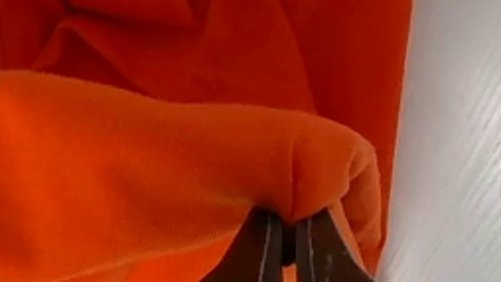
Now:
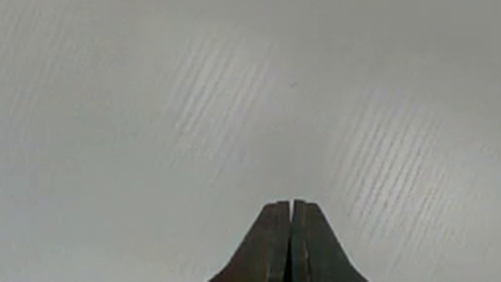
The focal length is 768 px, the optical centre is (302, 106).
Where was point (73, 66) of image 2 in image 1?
out of view
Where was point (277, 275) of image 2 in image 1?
on the gripper
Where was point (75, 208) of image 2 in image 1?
out of view
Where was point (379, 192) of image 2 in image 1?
out of view
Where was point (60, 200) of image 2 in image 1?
out of view
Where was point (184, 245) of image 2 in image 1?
out of view
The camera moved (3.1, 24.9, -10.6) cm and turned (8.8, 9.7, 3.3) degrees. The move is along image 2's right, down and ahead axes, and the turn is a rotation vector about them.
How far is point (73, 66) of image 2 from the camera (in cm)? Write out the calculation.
Match in image 1: out of view, so can't triangulate
Depth by eye: about 41.0 cm
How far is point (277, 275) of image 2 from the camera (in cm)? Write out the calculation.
Match in image 1: it moves with the camera, so can't triangulate
Depth by eye: about 10.3 cm
